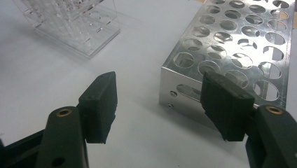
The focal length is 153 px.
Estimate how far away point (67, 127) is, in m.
0.060
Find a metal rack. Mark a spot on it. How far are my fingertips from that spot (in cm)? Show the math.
Where the fingertips would meet: pixel (160, 92), depth: about 11.2 cm
Metal rack: pixel (239, 53), depth: about 14.5 cm
Ahead = object depth - fingertip depth = 14.5 - 11.2 = 3.3 cm
Right of the fingertips: about 7.8 cm
Down from the fingertips: about -3.6 cm
Total distance = sqrt(ahead^2 + right^2 + down^2) = sqrt(3.3^2 + 7.8^2 + (-3.6)^2) = 9.2 cm
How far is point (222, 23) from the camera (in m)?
0.170
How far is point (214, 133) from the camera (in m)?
0.177
